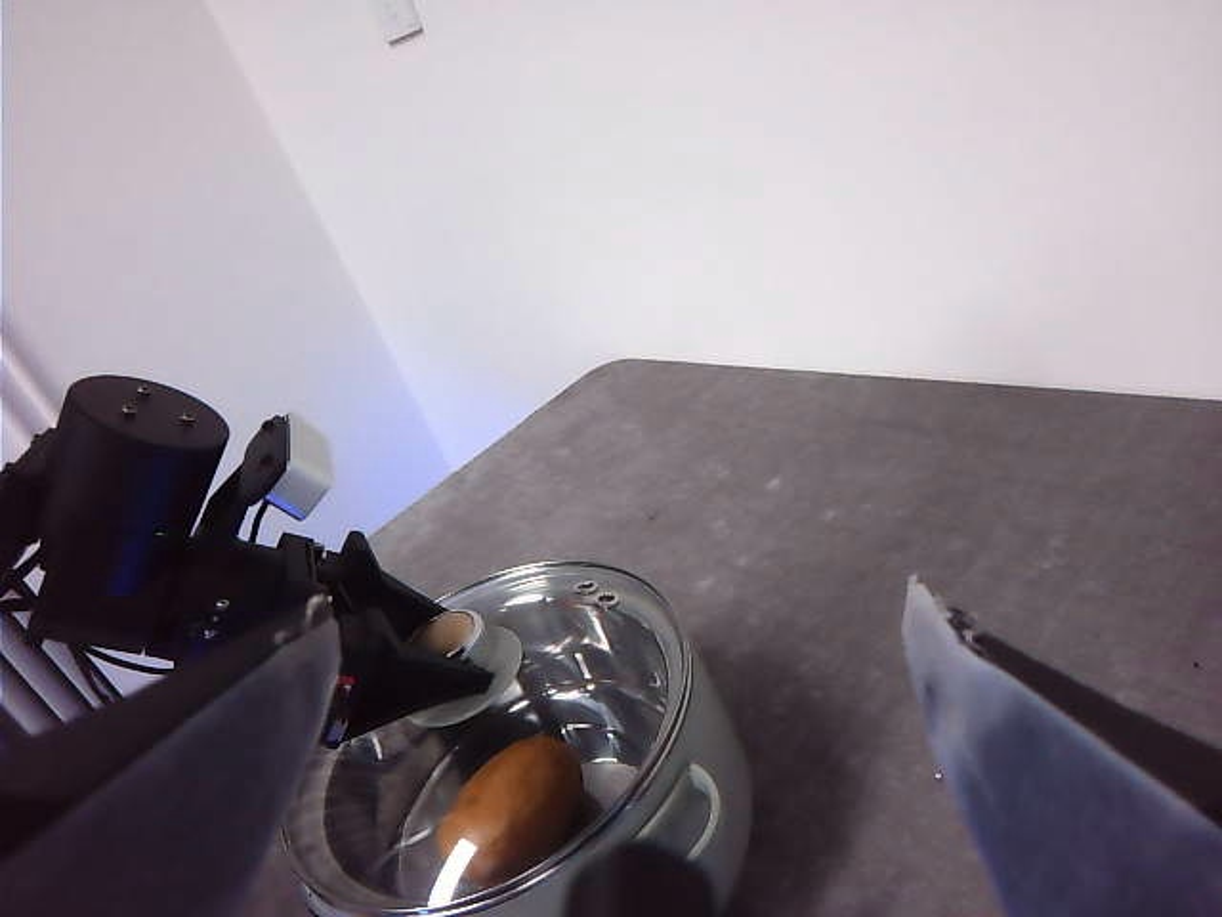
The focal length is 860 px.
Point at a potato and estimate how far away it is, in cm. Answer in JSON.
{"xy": [506, 805], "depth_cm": 46.4}
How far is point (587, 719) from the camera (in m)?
0.581
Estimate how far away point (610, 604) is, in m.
0.541
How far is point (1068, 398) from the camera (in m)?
0.762
